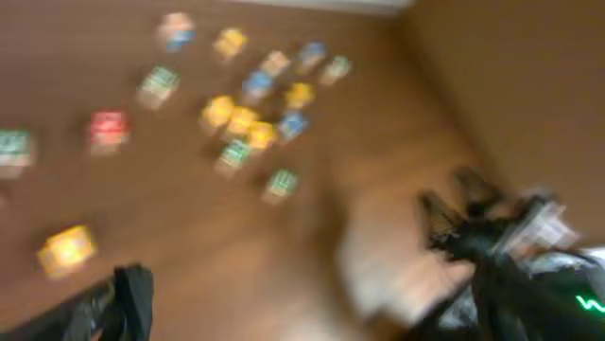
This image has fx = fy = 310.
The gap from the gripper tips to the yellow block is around 368 mm.
